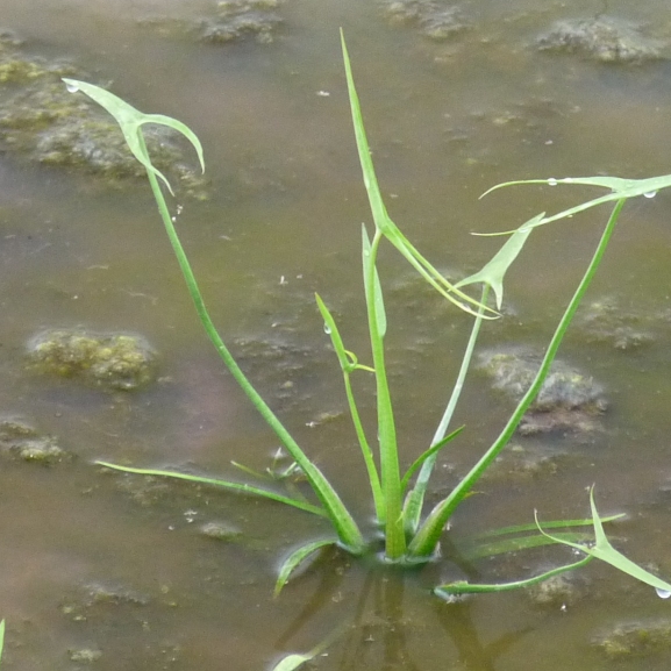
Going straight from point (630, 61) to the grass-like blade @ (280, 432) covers four hundred fifty-four millimetres.
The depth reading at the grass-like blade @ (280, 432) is nine hundred fifty-three millimetres.
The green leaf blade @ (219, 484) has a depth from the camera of nine hundred ninety millimetres.
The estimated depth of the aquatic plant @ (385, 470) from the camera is nine hundred forty-four millimetres.
